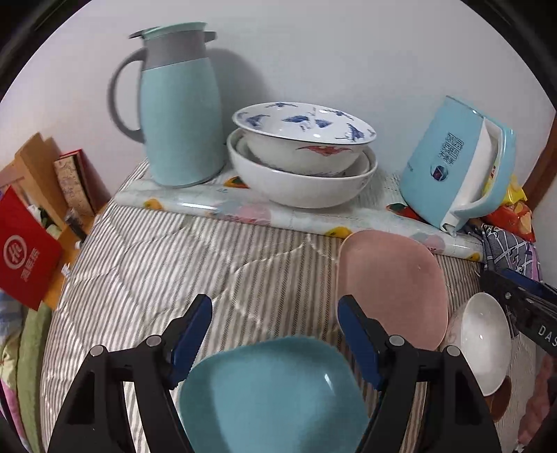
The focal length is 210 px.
**Question:** Which one is closer up, pixel column 201, row 104 or pixel column 272, row 115?
**Answer:** Pixel column 201, row 104.

**Question:** Is pixel column 314, row 268 at less than 4.7 inches from the camera? (Y/N)
**Answer:** N.

**Question:** What's the camera depth reading for pixel column 352, row 71 (inches)?
**Answer:** About 9.4 inches.

**Question:** How long would a straight line from pixel column 151, row 255 to pixel column 314, row 268 be (inches)?
**Answer:** About 7.6 inches.

